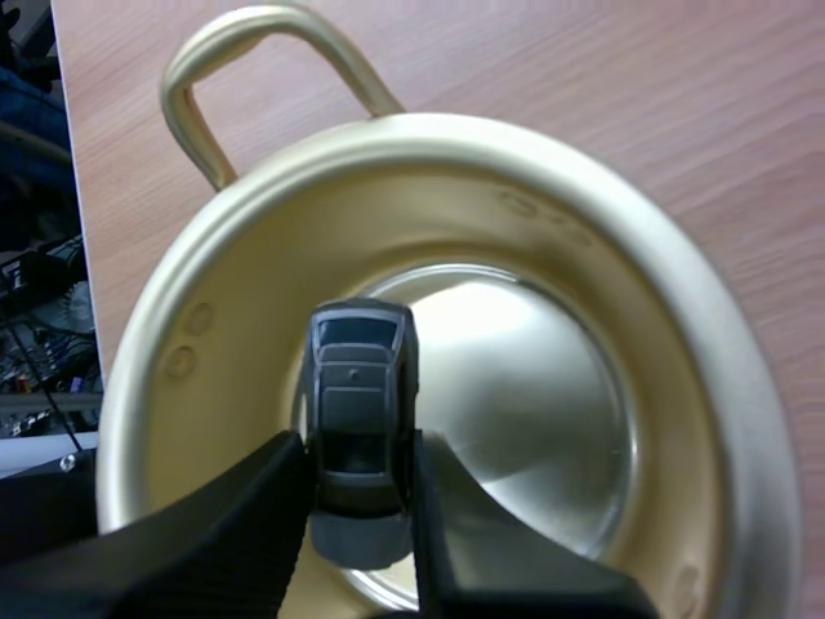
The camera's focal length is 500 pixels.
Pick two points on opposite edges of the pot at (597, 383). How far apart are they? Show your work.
Real size ~ 14.7 cm
Opposite edges: (160, 263), (759, 353)
Size in pixels = sqrt((759 - 160)**2 + (353 - 263)**2) = 606 px
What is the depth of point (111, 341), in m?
0.242
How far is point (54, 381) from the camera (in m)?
0.925
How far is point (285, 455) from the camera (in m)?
0.102
